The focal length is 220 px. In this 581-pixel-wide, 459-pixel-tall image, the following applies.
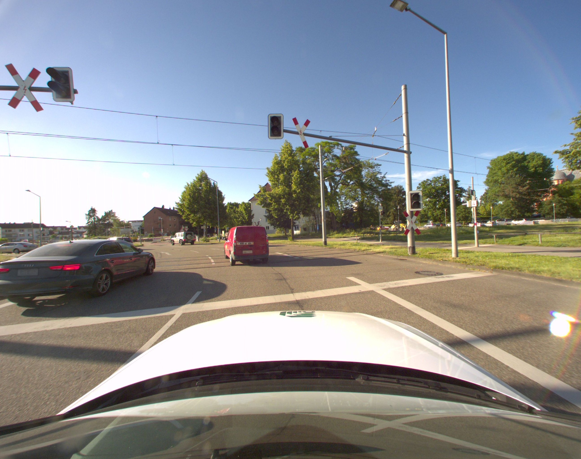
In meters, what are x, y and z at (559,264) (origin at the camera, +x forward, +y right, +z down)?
(6.49, 7.91, 1.07)

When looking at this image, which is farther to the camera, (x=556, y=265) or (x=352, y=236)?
(x=352, y=236)

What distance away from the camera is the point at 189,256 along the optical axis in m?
14.3

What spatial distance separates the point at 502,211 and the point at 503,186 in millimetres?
17766

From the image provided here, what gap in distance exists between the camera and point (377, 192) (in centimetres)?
3571

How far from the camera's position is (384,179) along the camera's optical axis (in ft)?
127

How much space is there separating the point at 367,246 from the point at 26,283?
16375 millimetres

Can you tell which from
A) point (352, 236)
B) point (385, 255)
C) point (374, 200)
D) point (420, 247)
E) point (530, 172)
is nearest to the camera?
point (385, 255)

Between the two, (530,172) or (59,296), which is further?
(530,172)

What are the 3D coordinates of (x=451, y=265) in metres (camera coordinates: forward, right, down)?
(8.12, 5.86, 1.36)

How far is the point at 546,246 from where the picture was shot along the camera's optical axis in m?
11.6

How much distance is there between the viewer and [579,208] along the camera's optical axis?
69212 millimetres

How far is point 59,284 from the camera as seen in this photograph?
4.42 m

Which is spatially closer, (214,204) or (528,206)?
(214,204)

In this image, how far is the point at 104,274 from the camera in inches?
219

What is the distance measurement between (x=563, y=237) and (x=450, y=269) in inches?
540

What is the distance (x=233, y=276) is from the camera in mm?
7218

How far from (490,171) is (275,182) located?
88.2 metres

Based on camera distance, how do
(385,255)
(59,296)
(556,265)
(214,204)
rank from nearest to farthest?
(59,296) < (556,265) < (385,255) < (214,204)

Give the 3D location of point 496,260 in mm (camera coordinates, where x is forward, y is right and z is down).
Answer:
(7785, 7245, 1130)

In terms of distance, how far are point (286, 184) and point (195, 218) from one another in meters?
23.6

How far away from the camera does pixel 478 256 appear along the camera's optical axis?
8755mm

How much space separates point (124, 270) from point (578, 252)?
55.9ft
